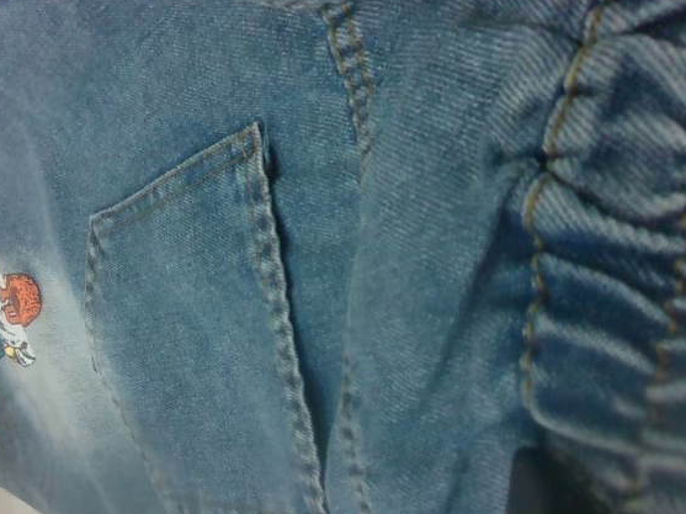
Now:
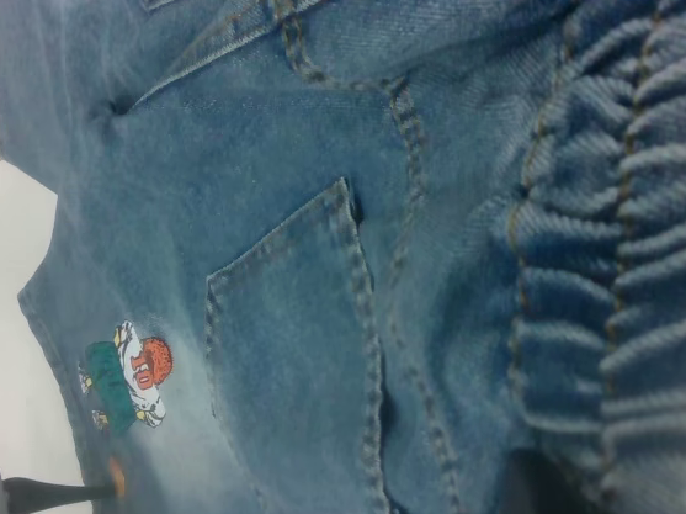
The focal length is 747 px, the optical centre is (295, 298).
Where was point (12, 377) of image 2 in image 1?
out of view
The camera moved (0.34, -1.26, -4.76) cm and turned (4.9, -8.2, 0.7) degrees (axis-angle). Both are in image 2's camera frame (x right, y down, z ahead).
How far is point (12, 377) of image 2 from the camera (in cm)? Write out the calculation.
Same point in image 1: out of view, so can't triangulate
Estimated depth ~ 72.8 cm
